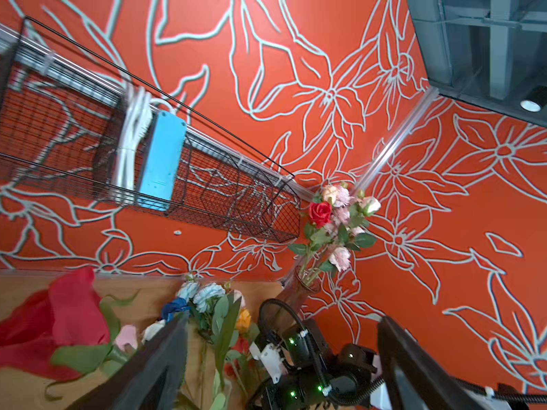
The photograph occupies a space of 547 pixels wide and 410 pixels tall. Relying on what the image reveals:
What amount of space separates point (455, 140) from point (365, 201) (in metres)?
0.398

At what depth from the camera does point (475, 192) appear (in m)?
0.686

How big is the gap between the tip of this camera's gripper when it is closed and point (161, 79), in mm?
468

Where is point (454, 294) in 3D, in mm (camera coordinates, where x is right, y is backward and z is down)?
(535, -671, 245)

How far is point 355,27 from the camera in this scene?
1.784 feet

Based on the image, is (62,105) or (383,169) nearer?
(62,105)

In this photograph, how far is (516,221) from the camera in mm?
612

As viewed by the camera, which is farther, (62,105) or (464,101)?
(464,101)

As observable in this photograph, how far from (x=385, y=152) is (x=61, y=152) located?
94.6 centimetres

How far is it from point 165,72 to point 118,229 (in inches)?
13.80

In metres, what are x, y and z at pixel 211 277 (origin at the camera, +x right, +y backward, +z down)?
(-0.210, -0.803, 0.233)

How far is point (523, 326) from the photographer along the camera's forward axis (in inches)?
22.31

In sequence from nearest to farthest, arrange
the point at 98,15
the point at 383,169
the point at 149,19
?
1. the point at 98,15
2. the point at 149,19
3. the point at 383,169

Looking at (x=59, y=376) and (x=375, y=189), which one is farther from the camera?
(x=375, y=189)

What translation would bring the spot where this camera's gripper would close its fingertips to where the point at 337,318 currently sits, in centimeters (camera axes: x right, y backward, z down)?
(24.6, -79.8, 36.2)

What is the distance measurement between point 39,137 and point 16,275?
0.269 m

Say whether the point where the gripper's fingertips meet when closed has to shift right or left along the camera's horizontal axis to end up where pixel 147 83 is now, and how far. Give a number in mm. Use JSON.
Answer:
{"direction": "left", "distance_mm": 228}

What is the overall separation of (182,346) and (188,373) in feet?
1.713

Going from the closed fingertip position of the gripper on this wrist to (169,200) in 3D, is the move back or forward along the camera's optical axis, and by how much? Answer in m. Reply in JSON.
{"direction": "forward", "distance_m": 0.313}

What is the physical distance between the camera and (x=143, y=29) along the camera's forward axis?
1.226ft

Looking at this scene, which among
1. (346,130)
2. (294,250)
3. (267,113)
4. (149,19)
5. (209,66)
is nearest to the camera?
(149,19)

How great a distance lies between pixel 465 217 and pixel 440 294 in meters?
0.232

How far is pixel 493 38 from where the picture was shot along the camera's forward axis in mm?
2167

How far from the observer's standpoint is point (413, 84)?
0.768m

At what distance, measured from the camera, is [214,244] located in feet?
2.412

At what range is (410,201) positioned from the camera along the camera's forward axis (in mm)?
805

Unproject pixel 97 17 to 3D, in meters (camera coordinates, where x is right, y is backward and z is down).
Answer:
(-0.262, -0.342, -0.261)
